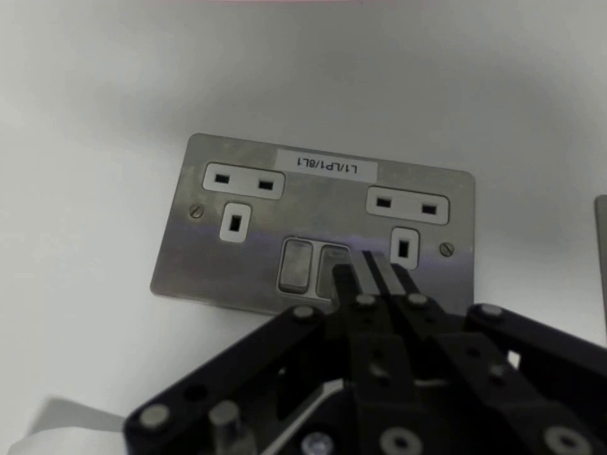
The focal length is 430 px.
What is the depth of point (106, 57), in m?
0.243
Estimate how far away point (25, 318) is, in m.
0.194
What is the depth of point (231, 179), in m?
0.216
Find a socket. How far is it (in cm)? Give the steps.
Position in the image: (325, 212)
Edges: (169, 214), (473, 258)
Apparent size = sqrt((473 - 169)**2 + (258 - 214)**2) = 307 px
True size ~ 14.5 cm
Depth = focal length * true size / apparent size = 430 * 14.5 / 307 = 20.3 cm
